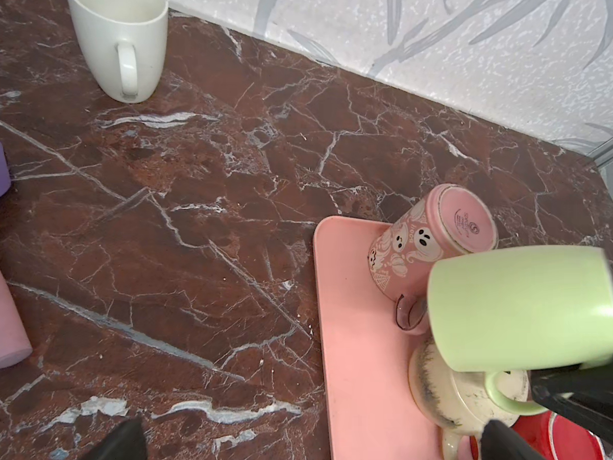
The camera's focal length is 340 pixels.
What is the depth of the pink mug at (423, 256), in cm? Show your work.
Real size ≈ 13.6 cm
Edge pixels: (390, 298), (474, 194)
Size in the image = √((474 − 390)² + (298 − 194)²) = 134 px
Distance = focal length × real size / size in the image = 340 × 13.6 / 134 = 34.5 cm
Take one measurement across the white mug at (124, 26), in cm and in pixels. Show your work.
Real size ≈ 8.3 cm
Edge pixels: (76, 37), (167, 17)
Size in the image = √((167 − 76)² + (37 − 17)²) = 93 px
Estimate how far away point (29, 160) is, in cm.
31.9
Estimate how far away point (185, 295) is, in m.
0.323
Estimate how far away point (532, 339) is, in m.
0.223
